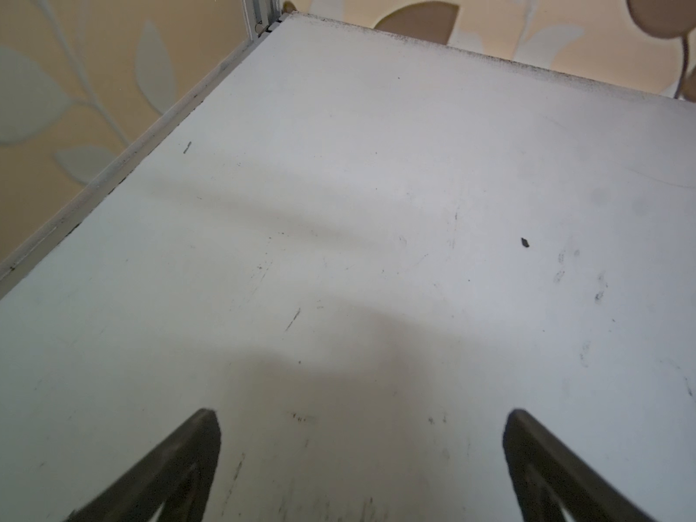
Can you see whether the spot at pixel <525, 279> or the spot at pixel <495, 142> is farther from the camera? spot at pixel <495, 142>
Farther one, the spot at pixel <215, 146> or the spot at pixel <204, 257>? spot at pixel <215, 146>
How far is it from the spot at pixel <303, 333> over to the spot at pixel <153, 224> (m)? Just the number. 0.117
Not the pixel distance, the real one: how far is the spot at pixel <215, 146> from the spot at pixel <525, 279> (m)? Just the number. 0.234
Find the real distance, not the image one, between the spot at pixel <495, 142> and the spot at pixel <620, 245>. Use m. Just the number. 0.118
How far from the camera would you say the spot at pixel <303, 333> is (m)? Just the number. 0.153
Can you tell how far the spot at pixel <153, 224> is from the camera (m)? Just the number. 0.186
